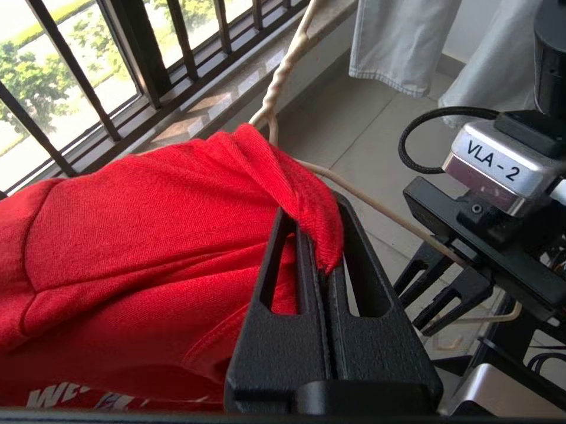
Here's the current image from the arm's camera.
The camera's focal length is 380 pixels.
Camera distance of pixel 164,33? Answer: The camera is 95.5 centimetres from pixel 164,33.
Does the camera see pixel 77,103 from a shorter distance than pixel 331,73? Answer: Yes
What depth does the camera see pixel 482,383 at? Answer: 46.9 centimetres from the camera.
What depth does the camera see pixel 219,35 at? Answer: I'd estimate 110.0 centimetres.
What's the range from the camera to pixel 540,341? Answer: About 49.7 centimetres.
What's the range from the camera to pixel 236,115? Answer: Somewhere near 113.3 centimetres.
